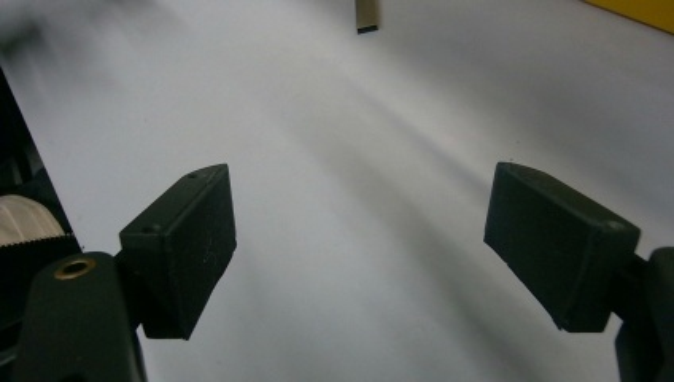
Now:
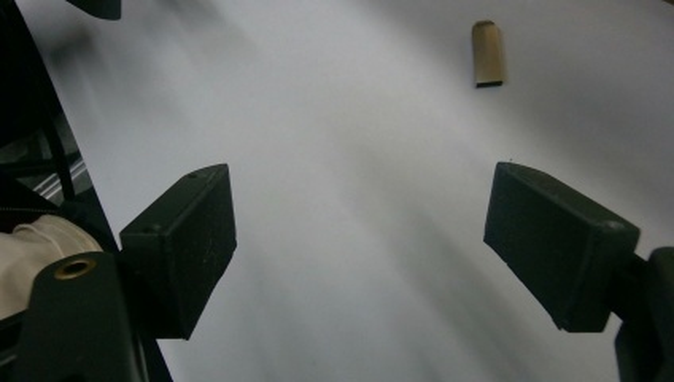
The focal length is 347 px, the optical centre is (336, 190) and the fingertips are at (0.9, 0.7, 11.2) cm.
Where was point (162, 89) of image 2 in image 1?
[104, 67]
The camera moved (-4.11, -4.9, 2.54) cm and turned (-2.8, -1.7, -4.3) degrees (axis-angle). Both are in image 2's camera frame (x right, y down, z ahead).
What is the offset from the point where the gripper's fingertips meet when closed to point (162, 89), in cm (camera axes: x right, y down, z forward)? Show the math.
Same point in image 1: (104, 67)
Lens distortion: small
With the camera's turn undone = (104, 67) rotated by (2.8, 1.7, 4.3) degrees = (125, 33)
Parallax in y = 33 - 89 = -56 px
Pixels from centre = 33 - 190 = -157 px
Depth = (focal length * move down - pixels from centre * move ahead) / parallax = (347 * (-4.9) - (-157) * 2.54) / (-56) = (-1700.3 - (-398.78)) / (-56) = -1301.52 / (-56) = 23.2 cm
Right of the camera = (x - centre x) * depth / focal length = (162 - 336) * 23.2 / 347 = -11.6 cm
Down from the camera = (y - centre y) * depth / focal length = (89 - 190) * 23.2 / 347 = -6.8 cm
Offset = (right, down, depth) - fingertips = (-11.6, -6.8, 23.2) - (0.9, 0.7, 11.2) = (-12.5, -7.5, 12.0) cm
If I closed now, would that point be between the fingertips? no
